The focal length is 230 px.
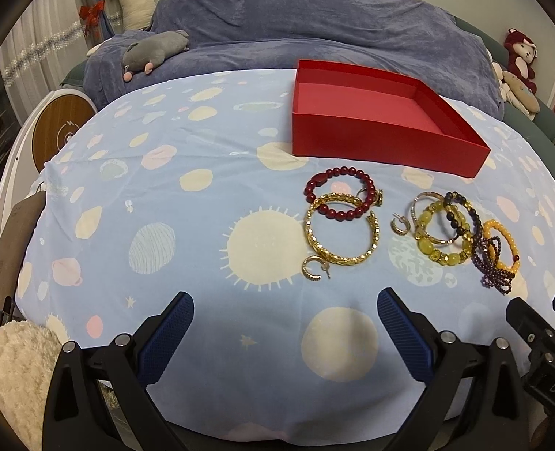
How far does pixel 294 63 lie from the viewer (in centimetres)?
72.1

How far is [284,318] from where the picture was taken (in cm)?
13.2

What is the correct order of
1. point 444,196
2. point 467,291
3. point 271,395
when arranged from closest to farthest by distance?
point 271,395, point 467,291, point 444,196

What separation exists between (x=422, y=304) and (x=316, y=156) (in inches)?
6.65

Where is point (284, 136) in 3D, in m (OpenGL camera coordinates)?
(0.008, 0.103, -0.245)

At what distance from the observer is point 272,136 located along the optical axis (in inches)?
9.68

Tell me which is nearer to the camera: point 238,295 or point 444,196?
point 238,295

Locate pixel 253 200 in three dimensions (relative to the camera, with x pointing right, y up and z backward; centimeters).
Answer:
(-2.1, 2.1, -18.9)

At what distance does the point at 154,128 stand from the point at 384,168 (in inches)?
12.72

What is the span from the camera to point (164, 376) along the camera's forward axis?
0.107m

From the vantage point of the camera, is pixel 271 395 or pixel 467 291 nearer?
pixel 271 395

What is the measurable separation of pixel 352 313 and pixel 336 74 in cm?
39.1

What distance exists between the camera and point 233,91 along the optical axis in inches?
13.59

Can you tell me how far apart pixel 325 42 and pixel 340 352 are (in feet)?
3.991

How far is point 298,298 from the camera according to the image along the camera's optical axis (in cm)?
13.9

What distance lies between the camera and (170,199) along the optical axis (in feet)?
0.635

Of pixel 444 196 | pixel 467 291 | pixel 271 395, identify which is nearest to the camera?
pixel 271 395

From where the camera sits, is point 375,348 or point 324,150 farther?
point 324,150

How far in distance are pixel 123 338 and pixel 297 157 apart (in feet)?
0.688

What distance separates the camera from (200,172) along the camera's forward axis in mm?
214

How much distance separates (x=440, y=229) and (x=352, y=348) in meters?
0.132

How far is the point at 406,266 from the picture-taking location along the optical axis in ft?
0.480

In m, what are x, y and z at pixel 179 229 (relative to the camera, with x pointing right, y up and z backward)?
(-0.081, -0.003, -0.174)
